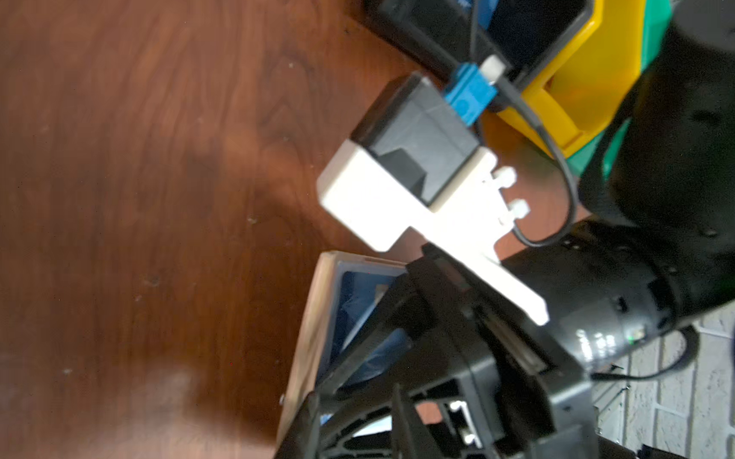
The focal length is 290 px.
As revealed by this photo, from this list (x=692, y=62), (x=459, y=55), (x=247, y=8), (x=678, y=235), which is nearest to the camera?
(x=692, y=62)

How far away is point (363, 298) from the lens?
149mm

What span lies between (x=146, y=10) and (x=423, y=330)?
0.168 m

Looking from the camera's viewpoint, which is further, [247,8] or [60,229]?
[247,8]

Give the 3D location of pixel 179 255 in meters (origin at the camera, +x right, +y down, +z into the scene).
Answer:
(-0.078, 0.010, 0.116)

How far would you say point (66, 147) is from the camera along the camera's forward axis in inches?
3.73

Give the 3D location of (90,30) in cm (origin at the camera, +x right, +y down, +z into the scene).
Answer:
(-9.6, -6.4, 9.8)

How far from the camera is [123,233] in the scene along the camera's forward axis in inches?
4.10

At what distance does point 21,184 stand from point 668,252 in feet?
0.749

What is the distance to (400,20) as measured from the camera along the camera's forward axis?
0.144 meters

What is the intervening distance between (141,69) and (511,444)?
189 mm

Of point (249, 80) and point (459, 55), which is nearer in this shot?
point (249, 80)

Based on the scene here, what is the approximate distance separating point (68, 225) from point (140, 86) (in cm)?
5.4

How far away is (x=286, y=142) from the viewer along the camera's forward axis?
0.144 meters

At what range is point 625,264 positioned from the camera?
0.383ft

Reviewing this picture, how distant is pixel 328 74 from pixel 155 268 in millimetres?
122

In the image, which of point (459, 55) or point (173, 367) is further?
point (459, 55)

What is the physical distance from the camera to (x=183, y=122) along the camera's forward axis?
0.116 meters

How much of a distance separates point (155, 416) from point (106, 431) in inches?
0.61

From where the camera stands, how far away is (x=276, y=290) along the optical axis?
142mm

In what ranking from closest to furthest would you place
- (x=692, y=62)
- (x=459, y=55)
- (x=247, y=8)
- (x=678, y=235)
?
(x=692, y=62)
(x=678, y=235)
(x=247, y=8)
(x=459, y=55)

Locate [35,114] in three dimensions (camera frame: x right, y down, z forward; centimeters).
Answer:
(-10.7, -3.5, 9.0)

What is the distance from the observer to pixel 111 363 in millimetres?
102
